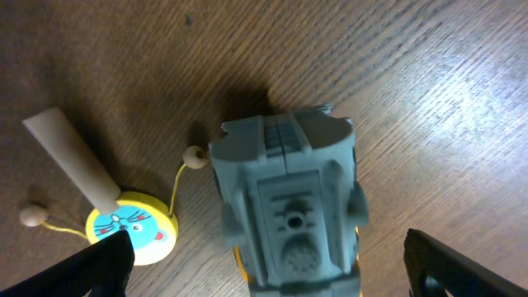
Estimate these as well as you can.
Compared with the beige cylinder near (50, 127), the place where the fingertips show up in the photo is lower.
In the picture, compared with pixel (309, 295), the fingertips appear higher.
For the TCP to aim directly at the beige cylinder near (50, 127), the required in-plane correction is 9.7 centimetres to the left and 2.9 centimetres up.
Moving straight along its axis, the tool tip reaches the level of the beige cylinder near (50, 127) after 4.2 centimetres.
